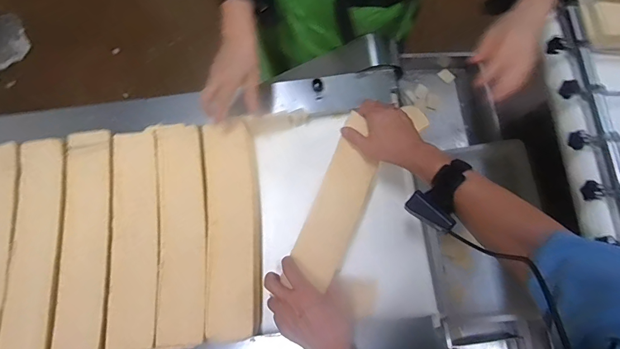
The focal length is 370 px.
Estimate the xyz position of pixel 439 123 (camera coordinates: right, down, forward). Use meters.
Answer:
(0.618, -0.240, 1.745)

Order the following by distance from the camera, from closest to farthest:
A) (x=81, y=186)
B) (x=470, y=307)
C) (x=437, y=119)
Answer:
1. (x=81, y=186)
2. (x=470, y=307)
3. (x=437, y=119)

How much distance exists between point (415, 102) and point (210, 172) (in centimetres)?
136.4

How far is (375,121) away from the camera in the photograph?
0.585 metres

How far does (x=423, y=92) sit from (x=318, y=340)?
4.921ft

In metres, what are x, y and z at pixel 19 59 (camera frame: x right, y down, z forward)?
(-1.447, -0.575, 1.829)

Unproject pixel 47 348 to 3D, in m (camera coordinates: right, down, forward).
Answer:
(-0.406, 0.268, 0.568)

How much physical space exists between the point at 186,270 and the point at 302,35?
1.702 feet

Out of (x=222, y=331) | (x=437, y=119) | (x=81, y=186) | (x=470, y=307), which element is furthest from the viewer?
(x=437, y=119)

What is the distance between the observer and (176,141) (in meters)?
0.652

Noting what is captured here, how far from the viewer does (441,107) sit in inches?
68.68

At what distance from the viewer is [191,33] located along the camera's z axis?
76.60 inches

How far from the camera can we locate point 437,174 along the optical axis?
518mm

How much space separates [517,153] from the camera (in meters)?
1.442

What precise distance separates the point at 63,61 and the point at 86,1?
31.6 centimetres

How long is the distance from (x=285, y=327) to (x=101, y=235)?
345mm

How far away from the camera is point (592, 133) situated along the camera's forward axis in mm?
688

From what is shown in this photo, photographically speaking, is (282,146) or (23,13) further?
(23,13)

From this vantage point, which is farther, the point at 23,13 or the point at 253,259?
the point at 23,13

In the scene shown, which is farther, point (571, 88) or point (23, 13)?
point (23, 13)

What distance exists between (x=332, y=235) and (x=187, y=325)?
267 mm

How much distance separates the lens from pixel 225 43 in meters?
0.602

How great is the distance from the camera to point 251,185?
0.620 m
